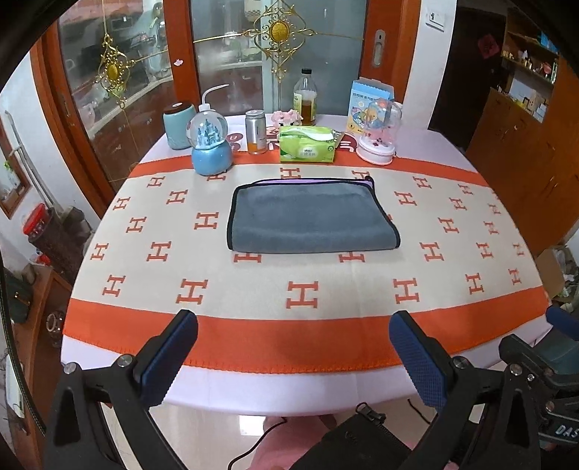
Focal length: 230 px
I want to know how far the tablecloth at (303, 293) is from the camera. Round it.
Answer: The range from the camera to the tablecloth at (303, 293) is 34 cm.
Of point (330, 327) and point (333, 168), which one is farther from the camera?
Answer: Seen from the camera, of point (333, 168) and point (330, 327) the further one is point (333, 168).
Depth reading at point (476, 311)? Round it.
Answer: The depth of point (476, 311) is 30 cm.
